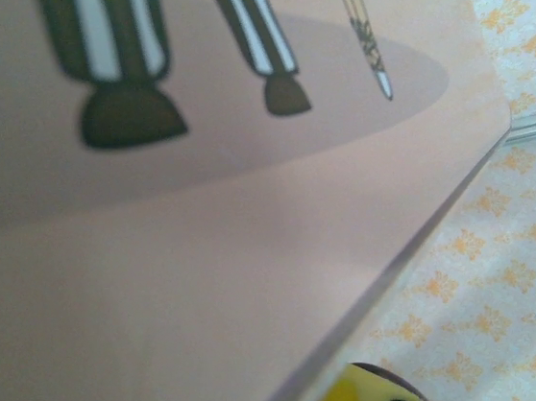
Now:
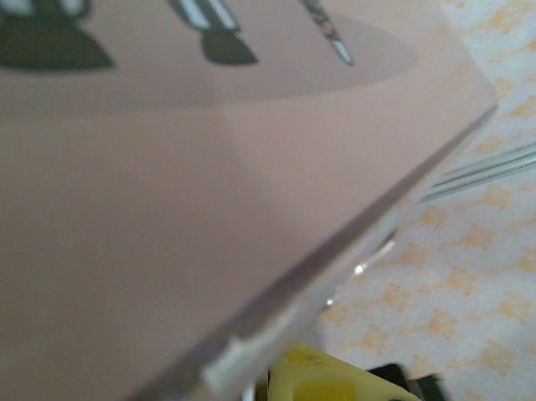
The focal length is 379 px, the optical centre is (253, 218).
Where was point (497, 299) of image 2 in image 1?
[501, 267]
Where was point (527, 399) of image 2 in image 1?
[516, 365]
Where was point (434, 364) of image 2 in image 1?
[428, 324]
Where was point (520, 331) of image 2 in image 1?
[520, 300]
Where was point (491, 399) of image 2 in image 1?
[480, 362]
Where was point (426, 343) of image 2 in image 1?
[423, 304]
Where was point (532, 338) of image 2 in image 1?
[531, 307]
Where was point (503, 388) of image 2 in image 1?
[494, 353]
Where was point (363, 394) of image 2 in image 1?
on the gripper
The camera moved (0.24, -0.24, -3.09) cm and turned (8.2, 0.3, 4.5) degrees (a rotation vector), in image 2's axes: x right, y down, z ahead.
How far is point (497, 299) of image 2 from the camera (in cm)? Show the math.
In image 1: (501, 267)
Lens distortion: small
Without the rotation = (501, 267) rotated by (-8.2, -0.3, -4.5) degrees = (510, 303)
Shift in x = 510 - 497 = 13 px
Pixels from centre = 510 - 253 = 257 px
Depth = (focal length * move right - pixels from centre * move ahead) / shift = (379 * 0.24 - 257 * (-3.09)) / 13 = (90.96 - (-794.13)) / 13 = 885.09 / 13 = 68.1 cm
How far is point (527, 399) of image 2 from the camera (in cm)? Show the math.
In image 1: (516, 365)
Lens distortion: small
Without the rotation = (516, 365) rotated by (-8.2, -0.3, -4.5) degrees = (544, 408)
Shift in x = 544 - 527 = 17 px
Pixels from centre = 544 - 253 = 291 px
Depth = (focal length * move right - pixels from centre * move ahead) / shift = (379 * 0.24 - 291 * (-3.09)) / 17 = (90.96 - (-899.19)) / 17 = 990.15 / 17 = 58.2 cm
